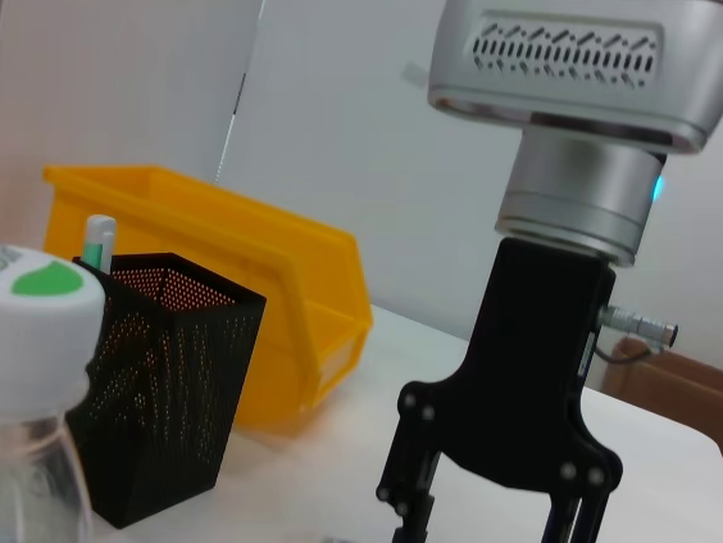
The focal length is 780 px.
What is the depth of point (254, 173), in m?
0.966
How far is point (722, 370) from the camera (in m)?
2.589
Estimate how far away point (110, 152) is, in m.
0.731
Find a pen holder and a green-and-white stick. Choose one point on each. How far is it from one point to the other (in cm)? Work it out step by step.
Pen holder: at (166, 376), depth ≈ 35.6 cm
Green-and-white stick: at (99, 241), depth ≈ 38.6 cm
Offset across the image ≈ 7.2 cm
Depth offset = 38.6 - 35.6 = 3.0 cm
Distance = √(offset across the image² + depth offset²) = √(7.2² + 3.0²) = 7.8 cm
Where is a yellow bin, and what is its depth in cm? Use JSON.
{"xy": [263, 261], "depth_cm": 47.1}
